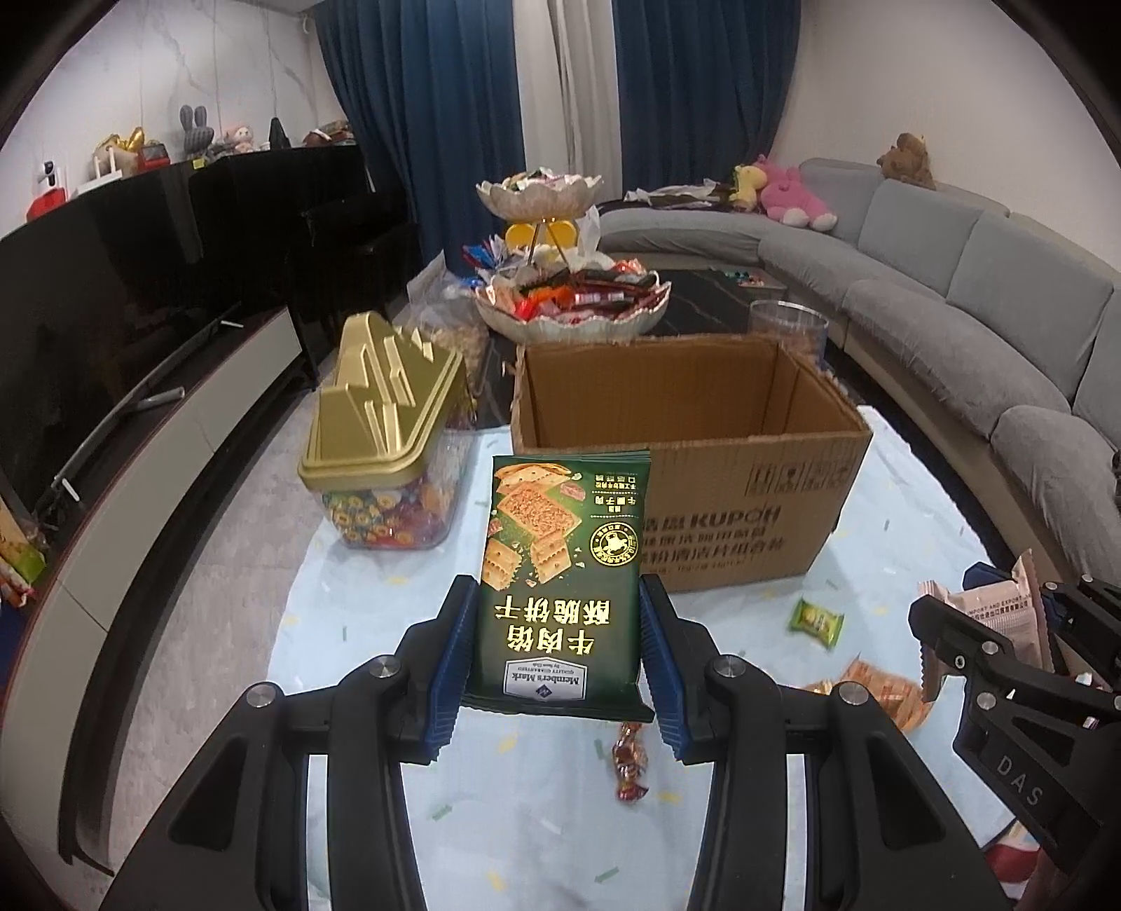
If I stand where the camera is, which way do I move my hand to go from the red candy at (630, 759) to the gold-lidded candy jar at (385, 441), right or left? left
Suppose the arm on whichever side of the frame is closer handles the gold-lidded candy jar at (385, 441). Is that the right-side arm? no
